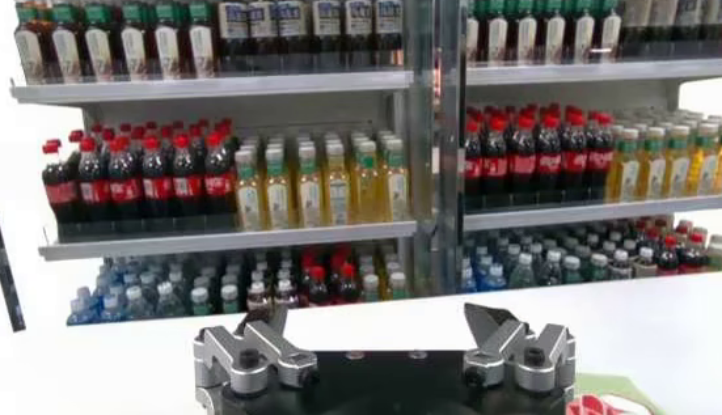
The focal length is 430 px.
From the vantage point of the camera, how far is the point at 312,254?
119.5 cm

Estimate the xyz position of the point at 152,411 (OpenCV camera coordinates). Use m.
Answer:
(-0.186, 0.182, 0.379)

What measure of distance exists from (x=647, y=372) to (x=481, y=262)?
79.7cm

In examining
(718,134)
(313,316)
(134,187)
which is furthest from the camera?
(718,134)

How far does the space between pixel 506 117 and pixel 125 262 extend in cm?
115.7

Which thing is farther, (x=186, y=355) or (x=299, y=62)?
(x=299, y=62)

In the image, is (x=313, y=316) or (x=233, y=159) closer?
(x=313, y=316)

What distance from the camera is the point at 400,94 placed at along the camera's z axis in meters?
1.30

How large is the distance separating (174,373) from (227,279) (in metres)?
0.73

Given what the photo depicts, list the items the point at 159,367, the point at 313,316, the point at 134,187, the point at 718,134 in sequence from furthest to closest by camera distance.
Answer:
1. the point at 718,134
2. the point at 134,187
3. the point at 313,316
4. the point at 159,367

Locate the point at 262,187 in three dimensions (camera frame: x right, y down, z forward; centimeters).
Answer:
(-24.0, -4.8, 104.3)

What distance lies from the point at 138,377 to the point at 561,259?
1101mm

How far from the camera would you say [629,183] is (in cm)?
114.7

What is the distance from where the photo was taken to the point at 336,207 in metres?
1.06

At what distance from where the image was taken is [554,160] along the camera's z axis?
3.629 ft

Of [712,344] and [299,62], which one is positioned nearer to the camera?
[712,344]

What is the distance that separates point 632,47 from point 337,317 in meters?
1.07

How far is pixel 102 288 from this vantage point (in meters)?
1.13

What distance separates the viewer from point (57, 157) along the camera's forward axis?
0.97 m

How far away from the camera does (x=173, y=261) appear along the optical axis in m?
1.21

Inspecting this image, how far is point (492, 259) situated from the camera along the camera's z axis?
1.24m

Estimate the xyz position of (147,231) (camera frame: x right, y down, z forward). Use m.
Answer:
(-0.518, 0.057, 1.030)

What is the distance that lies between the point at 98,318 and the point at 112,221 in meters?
0.26
